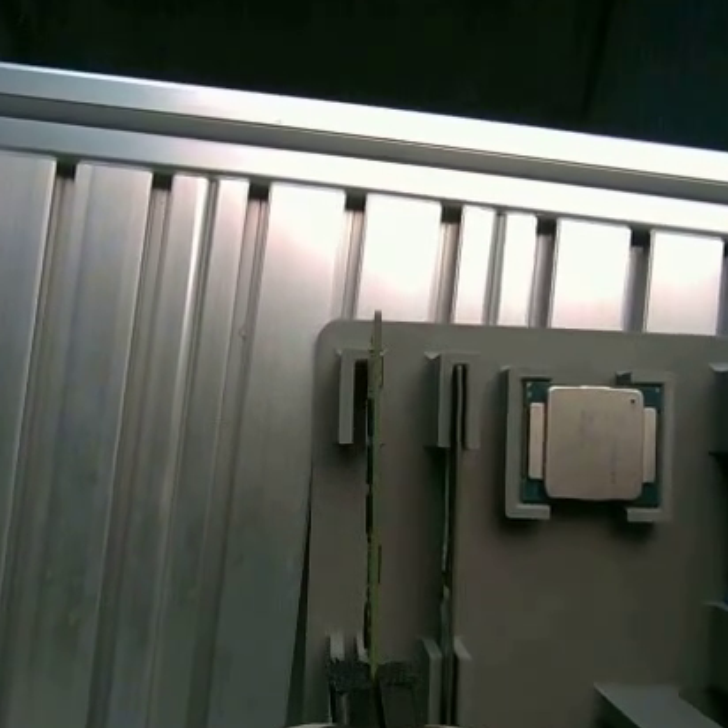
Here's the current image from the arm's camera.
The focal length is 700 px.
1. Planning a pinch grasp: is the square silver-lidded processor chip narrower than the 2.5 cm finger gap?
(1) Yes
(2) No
2
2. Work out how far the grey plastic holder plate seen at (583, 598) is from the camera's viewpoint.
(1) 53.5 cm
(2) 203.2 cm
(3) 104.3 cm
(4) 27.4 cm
4
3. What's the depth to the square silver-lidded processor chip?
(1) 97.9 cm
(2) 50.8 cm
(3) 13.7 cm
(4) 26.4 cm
4
